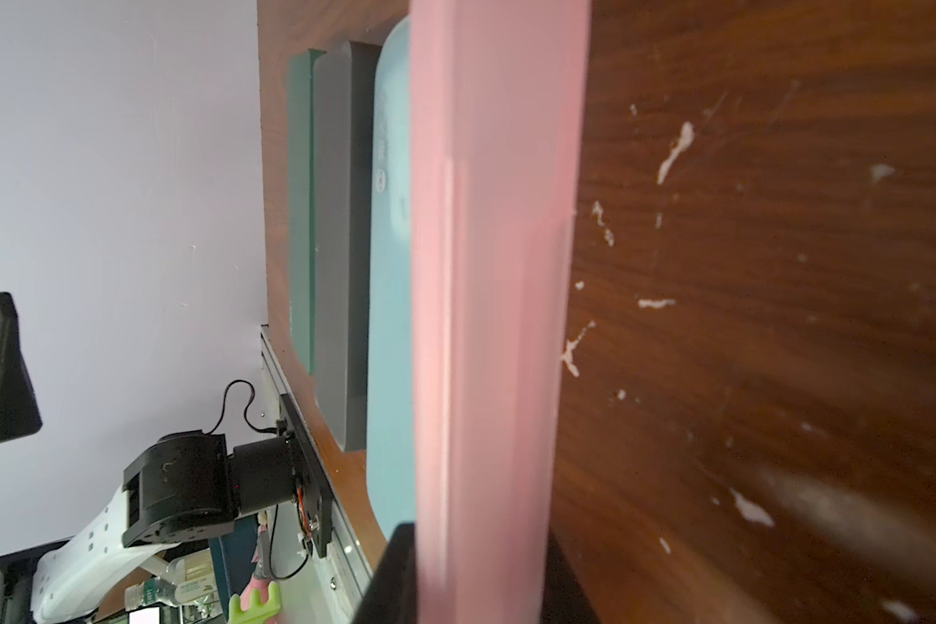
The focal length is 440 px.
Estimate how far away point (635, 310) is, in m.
0.108
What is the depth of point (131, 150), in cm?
57.6
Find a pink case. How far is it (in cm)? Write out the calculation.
Position in the image: (478, 338)
Edges: (412, 296), (566, 299)
Size in pixels = √((566 − 412)² + (299 − 296)²) = 154 px
Actual size ≈ 1.9 cm
Distance from the camera = focal length × actual size ÷ size in pixels = 440 × 1.9 ÷ 154 = 5.4 cm
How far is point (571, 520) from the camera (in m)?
0.132
